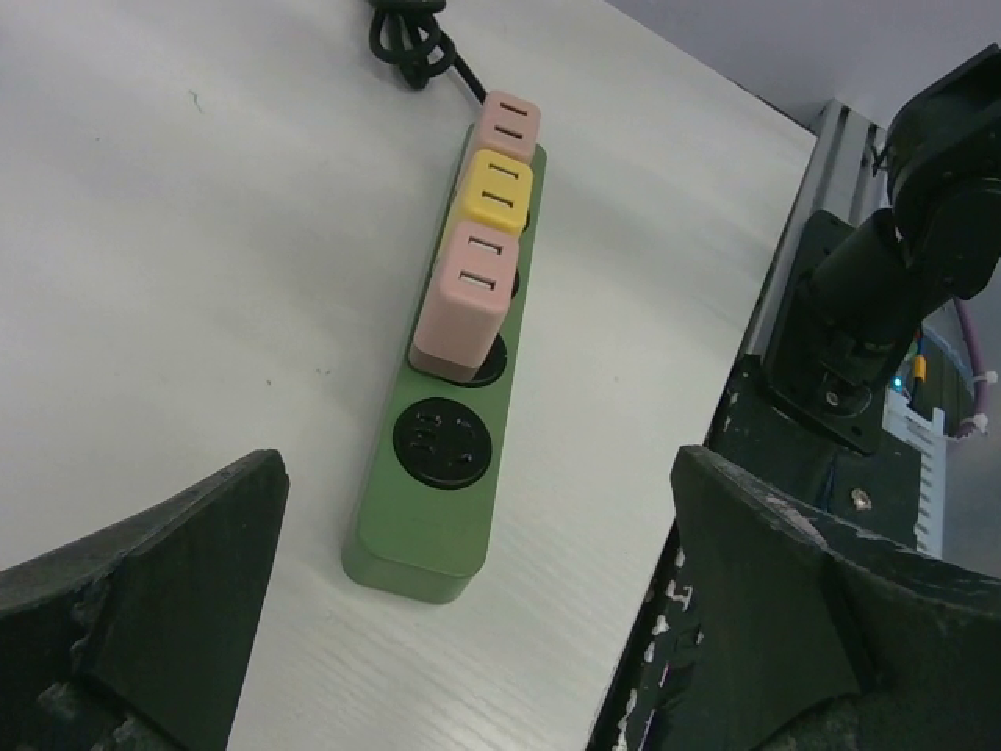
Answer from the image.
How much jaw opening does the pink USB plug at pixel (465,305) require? around 2.8 cm
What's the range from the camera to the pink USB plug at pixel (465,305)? around 22.5 cm
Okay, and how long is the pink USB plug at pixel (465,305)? around 5.7 cm
